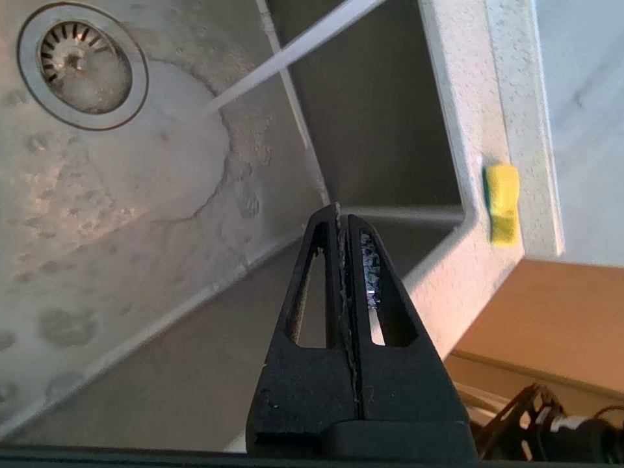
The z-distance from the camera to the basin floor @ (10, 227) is 0.382 m.
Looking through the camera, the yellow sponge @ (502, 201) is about 0.507 m away.
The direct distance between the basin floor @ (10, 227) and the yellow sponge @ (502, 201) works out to 0.522 m.
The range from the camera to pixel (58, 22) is 0.412 m.
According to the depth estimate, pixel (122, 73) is 0.459 m from the camera.
